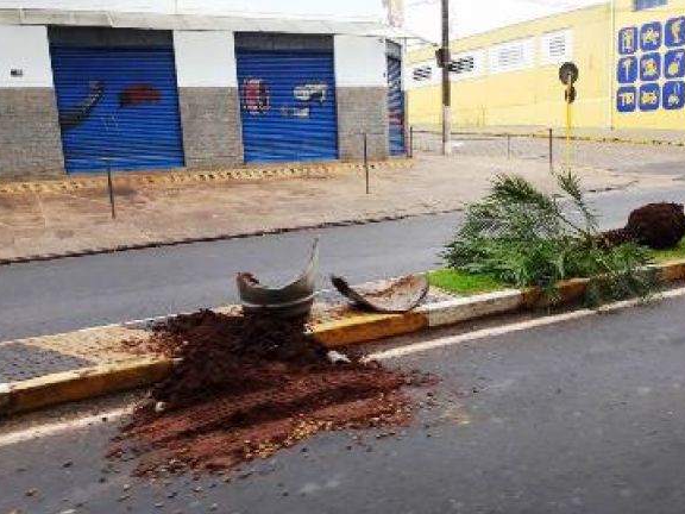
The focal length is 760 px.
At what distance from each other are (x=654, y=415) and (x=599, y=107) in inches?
1323

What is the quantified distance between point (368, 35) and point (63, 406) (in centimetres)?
1742

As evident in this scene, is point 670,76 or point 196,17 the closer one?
point 196,17

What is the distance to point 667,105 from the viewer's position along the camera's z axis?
3171 cm

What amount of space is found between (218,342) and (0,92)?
1407 cm

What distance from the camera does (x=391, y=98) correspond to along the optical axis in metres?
22.9

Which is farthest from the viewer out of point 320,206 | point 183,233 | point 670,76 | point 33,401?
point 670,76

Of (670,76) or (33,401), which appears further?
(670,76)

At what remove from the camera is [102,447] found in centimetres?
418

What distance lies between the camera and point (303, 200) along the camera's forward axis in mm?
15642

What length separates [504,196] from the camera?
7570mm

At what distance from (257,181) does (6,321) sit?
11.5 m

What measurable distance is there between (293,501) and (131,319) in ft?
12.9

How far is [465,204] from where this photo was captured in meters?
14.7

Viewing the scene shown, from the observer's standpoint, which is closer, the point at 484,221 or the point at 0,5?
the point at 484,221

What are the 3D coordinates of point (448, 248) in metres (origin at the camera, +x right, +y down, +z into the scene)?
(1.09, -0.09, 7.77)

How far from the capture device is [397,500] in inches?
136

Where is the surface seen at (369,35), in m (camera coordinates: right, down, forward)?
(0.73, -6.03, 20.64)

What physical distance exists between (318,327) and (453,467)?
6.87 ft

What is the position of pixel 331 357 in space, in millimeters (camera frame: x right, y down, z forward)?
(-76, 685, 5189)

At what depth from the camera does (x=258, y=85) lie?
64.9 feet

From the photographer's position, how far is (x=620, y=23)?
3329cm

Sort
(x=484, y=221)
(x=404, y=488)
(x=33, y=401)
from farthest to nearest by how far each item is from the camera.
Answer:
(x=484, y=221), (x=33, y=401), (x=404, y=488)
